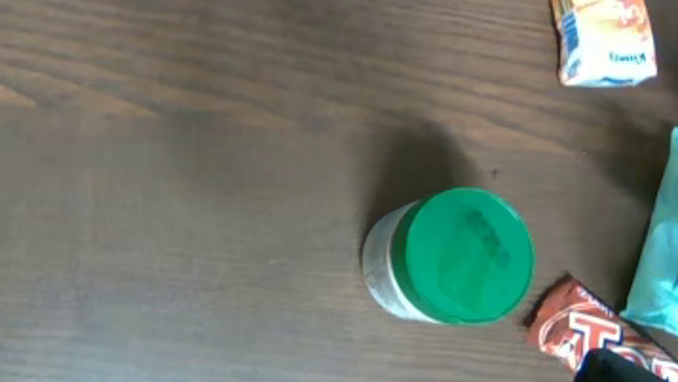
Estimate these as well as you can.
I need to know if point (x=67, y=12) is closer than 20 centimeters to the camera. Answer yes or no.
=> no
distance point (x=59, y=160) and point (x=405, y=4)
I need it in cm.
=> 24.4
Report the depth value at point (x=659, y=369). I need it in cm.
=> 38.5
